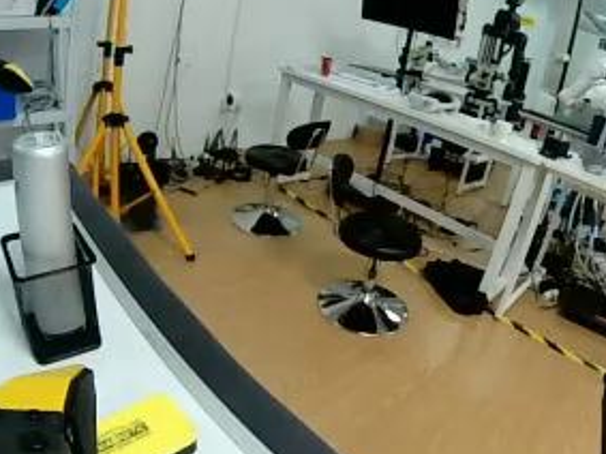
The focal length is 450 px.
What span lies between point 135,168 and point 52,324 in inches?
76.00

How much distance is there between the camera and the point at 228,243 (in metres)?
2.17

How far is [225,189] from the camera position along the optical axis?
8.812 ft

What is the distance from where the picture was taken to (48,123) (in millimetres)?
1779

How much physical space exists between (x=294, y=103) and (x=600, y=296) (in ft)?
8.02

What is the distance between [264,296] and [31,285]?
1533 mm

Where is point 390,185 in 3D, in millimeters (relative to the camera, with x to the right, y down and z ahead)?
(608, -287, 3083)

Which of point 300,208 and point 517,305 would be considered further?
point 300,208

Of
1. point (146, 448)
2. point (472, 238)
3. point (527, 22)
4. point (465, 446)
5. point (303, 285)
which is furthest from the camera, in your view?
point (527, 22)

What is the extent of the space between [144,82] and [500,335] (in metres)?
2.33

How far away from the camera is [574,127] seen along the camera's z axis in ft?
8.85

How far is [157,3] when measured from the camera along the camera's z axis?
2304 millimetres

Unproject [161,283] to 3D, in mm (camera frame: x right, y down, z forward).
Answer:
(-166, 68, 510)

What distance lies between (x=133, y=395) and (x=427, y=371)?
1.37m

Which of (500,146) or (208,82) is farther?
(208,82)

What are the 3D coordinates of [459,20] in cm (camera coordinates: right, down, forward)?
(80.4, -107.1, 207.3)

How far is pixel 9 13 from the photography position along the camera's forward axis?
147.6 cm

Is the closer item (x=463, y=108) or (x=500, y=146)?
(x=500, y=146)

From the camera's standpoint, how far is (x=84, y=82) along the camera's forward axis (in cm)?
218.7

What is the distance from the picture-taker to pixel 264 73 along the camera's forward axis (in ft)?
10.06

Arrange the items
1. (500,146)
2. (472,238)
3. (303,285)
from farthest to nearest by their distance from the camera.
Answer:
(472,238) > (303,285) > (500,146)

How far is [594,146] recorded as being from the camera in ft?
7.42

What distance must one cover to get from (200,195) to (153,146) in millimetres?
493
